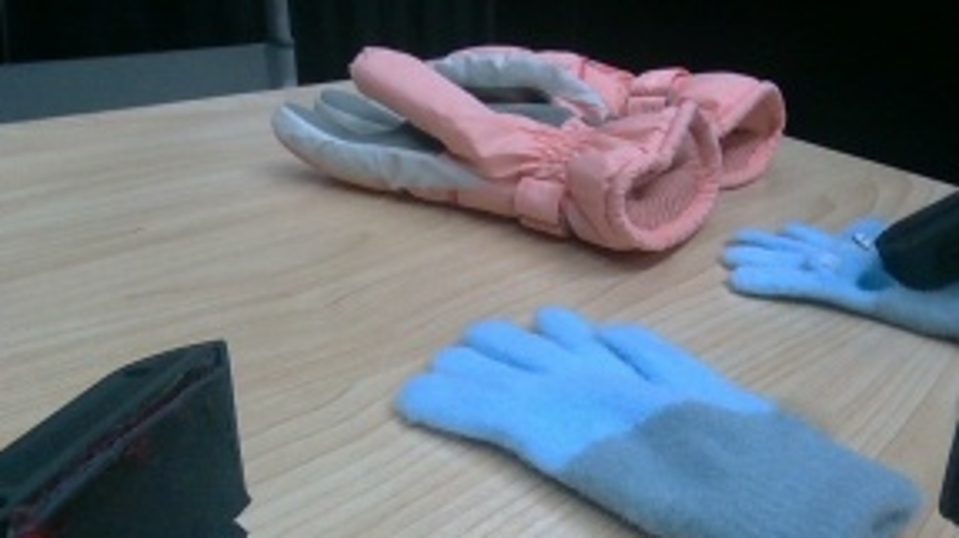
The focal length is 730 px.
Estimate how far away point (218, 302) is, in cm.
25.9
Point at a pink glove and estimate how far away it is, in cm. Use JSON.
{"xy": [609, 185], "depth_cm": 27.7}
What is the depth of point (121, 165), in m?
0.369
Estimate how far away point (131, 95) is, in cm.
140.3
